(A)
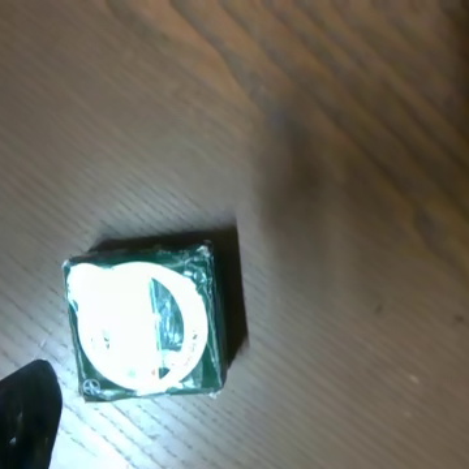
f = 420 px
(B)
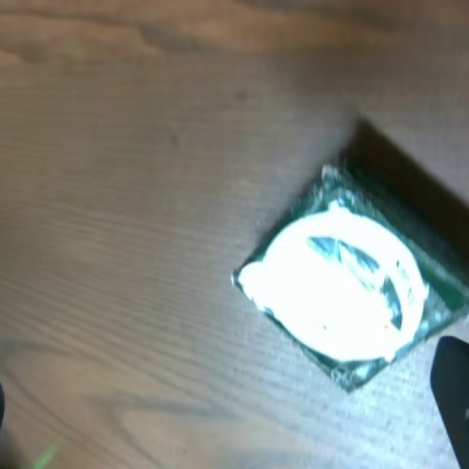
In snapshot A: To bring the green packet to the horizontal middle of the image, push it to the right.
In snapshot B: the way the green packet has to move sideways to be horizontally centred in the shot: left.
